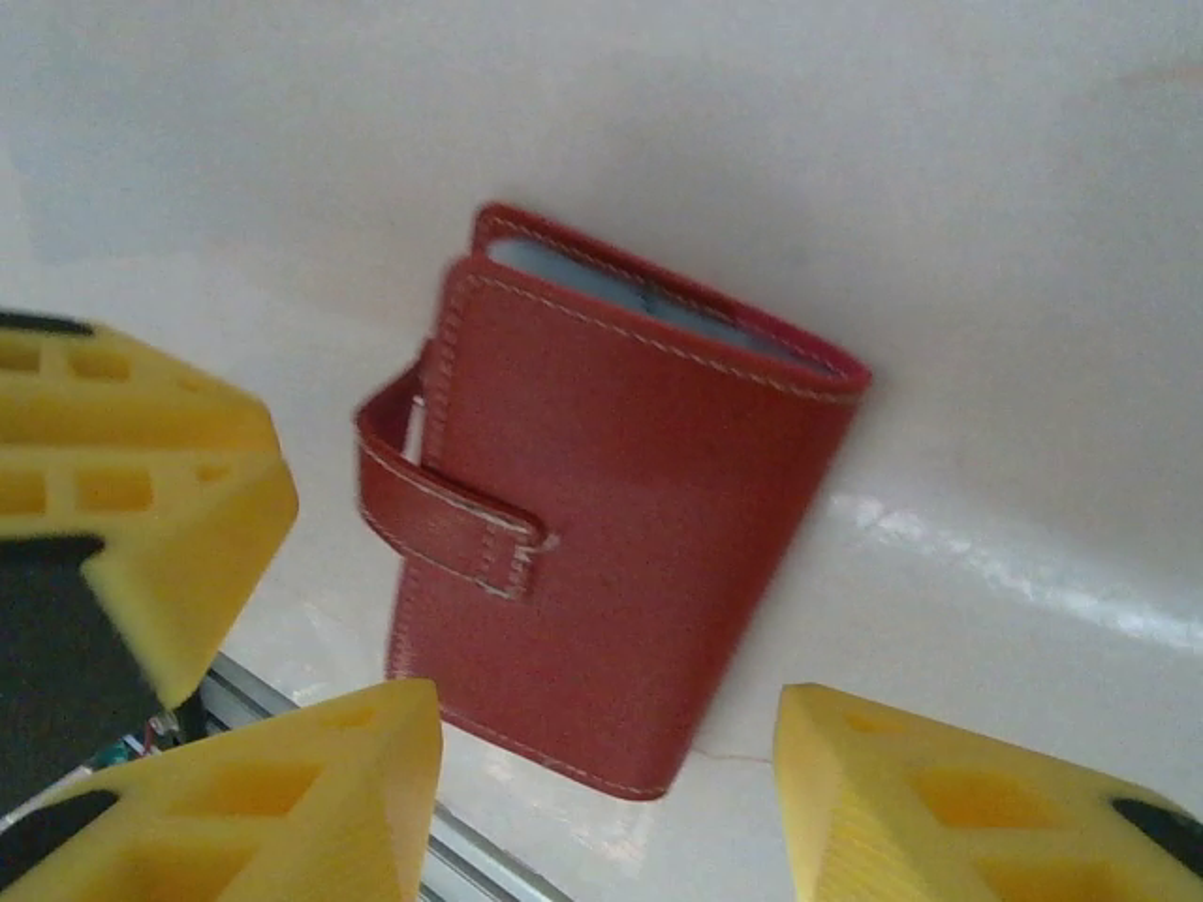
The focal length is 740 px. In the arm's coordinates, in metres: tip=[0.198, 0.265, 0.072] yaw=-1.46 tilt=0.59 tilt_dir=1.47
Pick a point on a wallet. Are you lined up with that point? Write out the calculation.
Wallet: at (591, 512)
Spot straight below the gripper: (744, 576)
Offset right in the picture ≈ -0.024 m
Offset up in the picture ≈ 0.011 m
Picture right, in the arm's axes = (cos(yaw), sin(yaw)) = (cos(-1.46), sin(-1.46)) = (0.111, -0.994)
Picture up, in the arm's axes = (-sin(yaw), cos(yaw)) = (0.994, 0.111)
Move = offset right × picture right + offset up × picture up = -0.024 × (0.111, -0.994) + 0.011 × (0.994, 0.111) = (0.008, 0.025) m
Goal = tip + move = (0.198, 0.265) + (0.008, 0.025) = (0.206, 0.290) m
Distance to move = √(0.008² + 0.025²) = 0.026 m
Lined up (within 0.02 m)? 0.026 ≥ 0.02, so no
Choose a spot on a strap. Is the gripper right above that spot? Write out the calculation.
Strap: at (437, 521)
Spot straight below the gripper: (744, 576)
Offset right in the picture ≈ -0.053 m
Offset up in the picture ≈ 0.005 m
Picture right, in the arm's axes = (cos(yaw), sin(yaw)) = (cos(-1.46), sin(-1.46)) = (0.111, -0.994)
Picture up, in the arm's axes = (-sin(yaw), cos(yaw)) = (0.994, 0.111)
Move = offset right × picture right + offset up × picture up = -0.053 × (0.111, -0.994) + 0.005 × (0.994, 0.111) = (-0.001, 0.053) m
Goal = tip + move = (0.198, 0.265) + (-0.001, 0.053) = (0.197, 0.318) m
Distance to move = √((-0.001)² + 0.053²) = 0.053 m
Lined up (within 0.02 m)? 0.053 ≥ 0.02, so no
